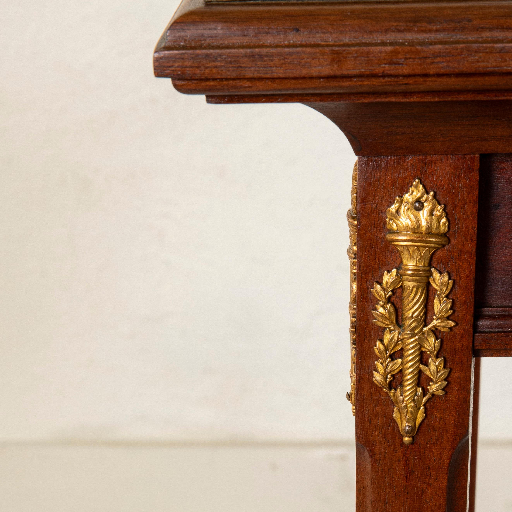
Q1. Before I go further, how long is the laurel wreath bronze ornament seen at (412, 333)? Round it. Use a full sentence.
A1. The true length of the laurel wreath bronze ornament seen at (412, 333), not its pixel size, is 12 centimeters.

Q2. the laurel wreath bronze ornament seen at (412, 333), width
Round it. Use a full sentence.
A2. A gripper closing on the laurel wreath bronze ornament seen at (412, 333) needs an opening of about 3 centimeters.

